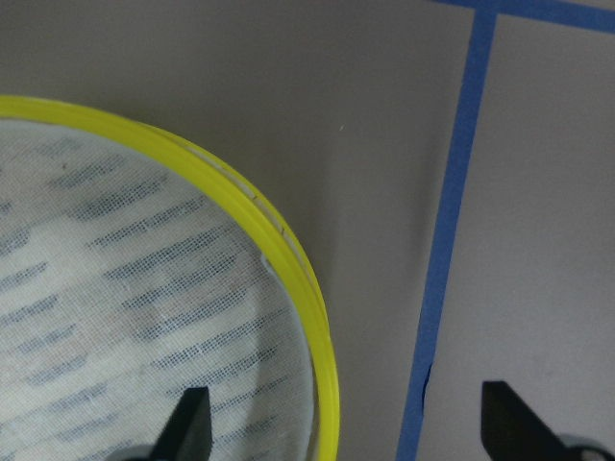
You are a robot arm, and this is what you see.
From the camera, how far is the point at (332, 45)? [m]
Approximately 0.193 meters.

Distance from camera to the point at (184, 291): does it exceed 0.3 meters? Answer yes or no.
no

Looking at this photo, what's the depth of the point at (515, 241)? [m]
Maybe 0.204 meters.

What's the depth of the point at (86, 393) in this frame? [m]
I'd estimate 0.184 meters.

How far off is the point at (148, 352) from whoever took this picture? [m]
That's 0.183 meters.

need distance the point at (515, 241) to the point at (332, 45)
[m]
The distance is about 0.121 meters.

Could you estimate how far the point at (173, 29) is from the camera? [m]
Close to 0.191 meters.

